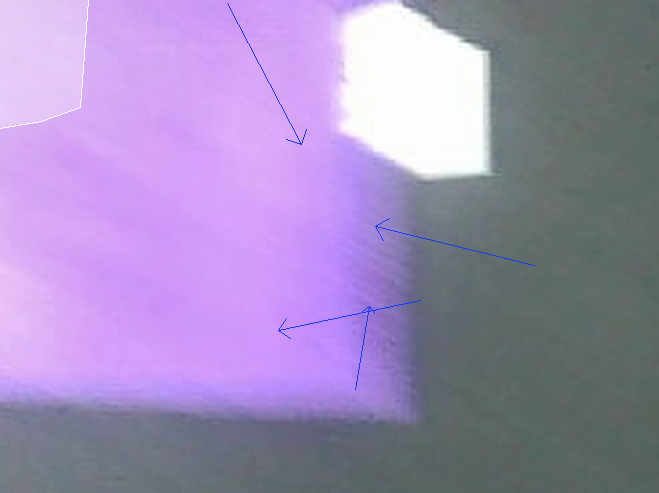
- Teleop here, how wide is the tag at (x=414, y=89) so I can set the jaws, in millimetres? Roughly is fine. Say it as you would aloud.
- thirty-three millimetres
